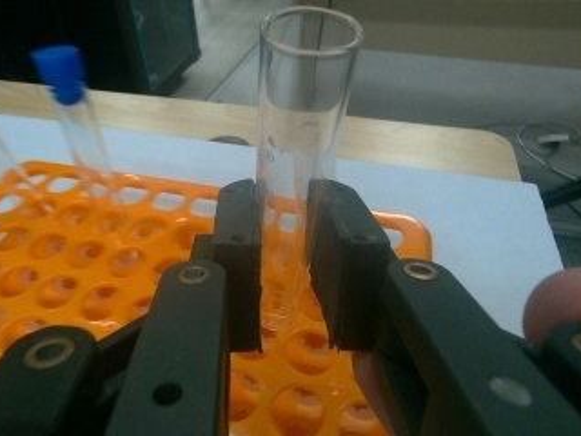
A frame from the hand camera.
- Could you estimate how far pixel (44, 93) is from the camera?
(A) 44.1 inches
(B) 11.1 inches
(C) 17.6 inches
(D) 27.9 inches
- (C)
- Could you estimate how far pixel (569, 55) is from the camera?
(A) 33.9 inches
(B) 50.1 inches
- (B)
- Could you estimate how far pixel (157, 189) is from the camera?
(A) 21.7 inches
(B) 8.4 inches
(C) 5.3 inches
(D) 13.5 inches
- (B)
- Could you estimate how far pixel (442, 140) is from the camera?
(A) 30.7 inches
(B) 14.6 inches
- (B)
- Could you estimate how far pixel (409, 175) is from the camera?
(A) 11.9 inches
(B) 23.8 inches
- (A)
